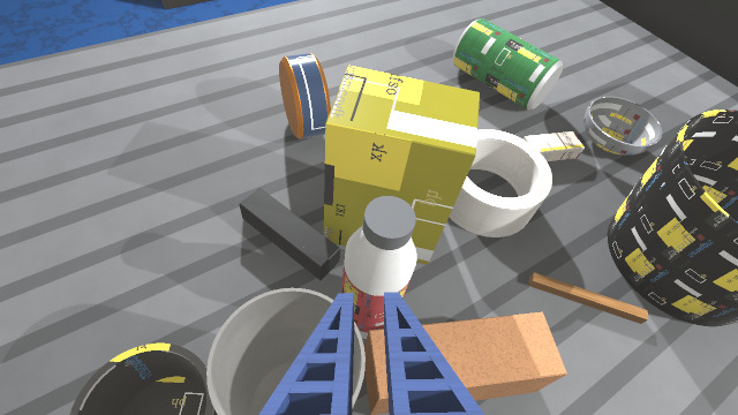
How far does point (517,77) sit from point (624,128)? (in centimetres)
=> 15.3cm
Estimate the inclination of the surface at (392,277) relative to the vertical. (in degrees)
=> 21 degrees
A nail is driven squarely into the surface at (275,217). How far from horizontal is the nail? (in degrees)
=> 90 degrees
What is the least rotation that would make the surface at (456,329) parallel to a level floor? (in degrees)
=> 0 degrees
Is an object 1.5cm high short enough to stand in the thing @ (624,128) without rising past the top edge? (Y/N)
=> Y
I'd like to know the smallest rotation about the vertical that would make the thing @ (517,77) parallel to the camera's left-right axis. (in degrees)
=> 44 degrees
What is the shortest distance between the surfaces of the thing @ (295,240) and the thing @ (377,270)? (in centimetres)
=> 2.4cm
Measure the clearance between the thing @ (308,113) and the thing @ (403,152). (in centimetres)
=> 5.4cm
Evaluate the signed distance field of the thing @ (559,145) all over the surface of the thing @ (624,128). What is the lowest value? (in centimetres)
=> 1.6cm
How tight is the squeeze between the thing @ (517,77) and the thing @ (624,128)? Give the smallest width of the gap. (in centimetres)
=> 5.0cm
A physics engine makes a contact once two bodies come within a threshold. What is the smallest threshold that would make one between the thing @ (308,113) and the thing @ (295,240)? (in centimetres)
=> 7.6cm
